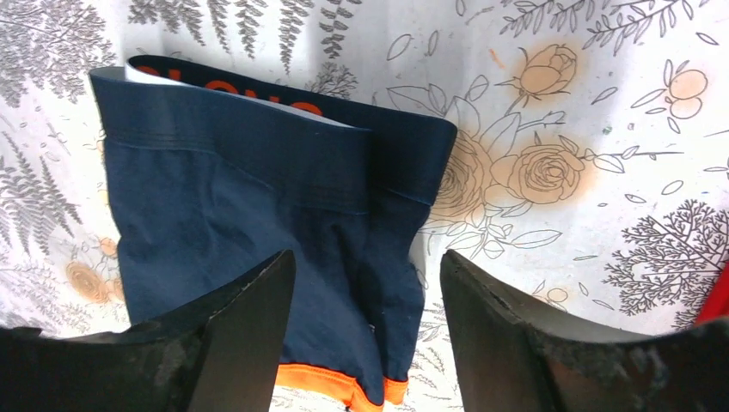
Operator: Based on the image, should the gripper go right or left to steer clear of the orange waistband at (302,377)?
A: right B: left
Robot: A
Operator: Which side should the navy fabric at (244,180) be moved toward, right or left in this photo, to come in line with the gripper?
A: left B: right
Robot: B
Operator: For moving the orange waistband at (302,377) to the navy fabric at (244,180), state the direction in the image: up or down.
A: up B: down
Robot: A
